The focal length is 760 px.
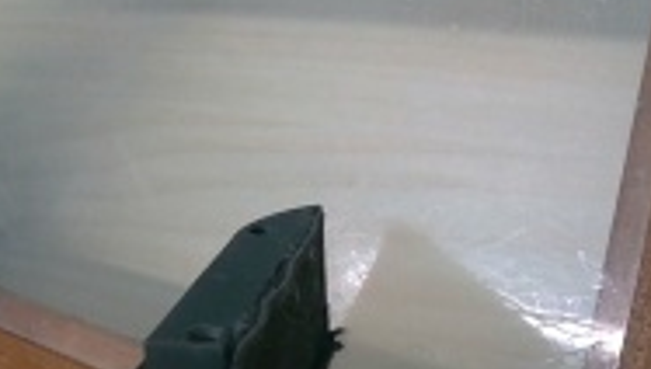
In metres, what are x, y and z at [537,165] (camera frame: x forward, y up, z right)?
(0.172, 0.005, 0.050)

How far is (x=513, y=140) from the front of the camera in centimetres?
17.9

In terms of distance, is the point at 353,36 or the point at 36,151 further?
the point at 36,151

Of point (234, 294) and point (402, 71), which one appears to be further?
point (402, 71)

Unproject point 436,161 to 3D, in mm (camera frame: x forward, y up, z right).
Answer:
(188, 6, 28)

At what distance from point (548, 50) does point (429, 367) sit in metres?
0.084

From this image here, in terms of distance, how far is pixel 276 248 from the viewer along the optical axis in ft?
0.293

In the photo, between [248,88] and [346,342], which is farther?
[248,88]

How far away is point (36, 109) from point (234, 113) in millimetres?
91

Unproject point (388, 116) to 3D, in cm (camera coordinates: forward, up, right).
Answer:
(20.4, 1.8, 1.7)

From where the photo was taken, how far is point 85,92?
0.918 ft

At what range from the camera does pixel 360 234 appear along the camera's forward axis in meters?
0.190

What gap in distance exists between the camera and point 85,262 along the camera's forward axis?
23.7 cm

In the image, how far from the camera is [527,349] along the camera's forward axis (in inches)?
6.00

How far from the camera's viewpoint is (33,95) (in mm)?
295

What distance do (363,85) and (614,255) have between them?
0.090 metres

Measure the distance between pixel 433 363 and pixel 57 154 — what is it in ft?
0.528

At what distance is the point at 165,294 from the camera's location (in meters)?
0.214

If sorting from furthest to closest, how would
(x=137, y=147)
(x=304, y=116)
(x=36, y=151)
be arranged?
(x=36, y=151)
(x=137, y=147)
(x=304, y=116)

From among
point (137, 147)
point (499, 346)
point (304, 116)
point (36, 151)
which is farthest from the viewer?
point (36, 151)

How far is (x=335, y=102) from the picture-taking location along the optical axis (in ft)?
0.708

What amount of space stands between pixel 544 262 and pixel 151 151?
13.4 centimetres
